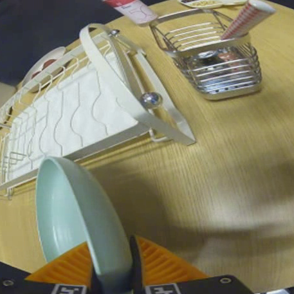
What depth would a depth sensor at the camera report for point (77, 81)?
38.9 cm.
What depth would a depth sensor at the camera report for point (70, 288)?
6.6 cm.
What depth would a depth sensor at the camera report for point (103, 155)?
29.7 cm.
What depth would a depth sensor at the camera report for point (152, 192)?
24.0 cm.
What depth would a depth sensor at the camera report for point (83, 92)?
36.6 cm.
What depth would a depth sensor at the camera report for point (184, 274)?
8.9 cm.
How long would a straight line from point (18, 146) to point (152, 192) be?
39.2 cm.
